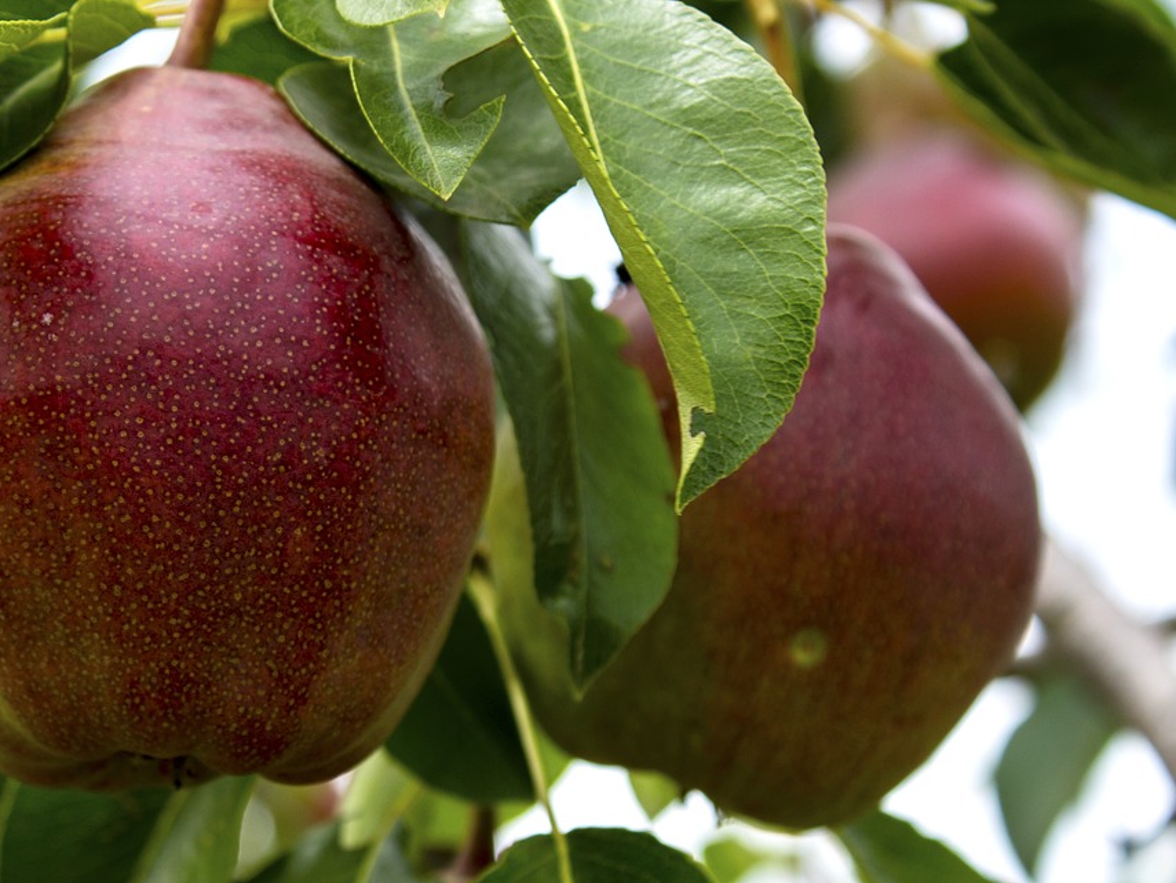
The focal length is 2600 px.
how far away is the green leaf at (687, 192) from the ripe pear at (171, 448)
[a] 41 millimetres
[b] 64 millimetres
[b]
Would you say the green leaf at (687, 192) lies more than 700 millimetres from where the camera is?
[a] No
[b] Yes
[a]
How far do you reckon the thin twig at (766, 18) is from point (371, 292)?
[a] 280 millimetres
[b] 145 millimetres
[b]
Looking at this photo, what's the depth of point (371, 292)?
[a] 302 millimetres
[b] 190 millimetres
[a]
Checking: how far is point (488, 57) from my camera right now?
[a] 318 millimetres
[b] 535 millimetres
[a]
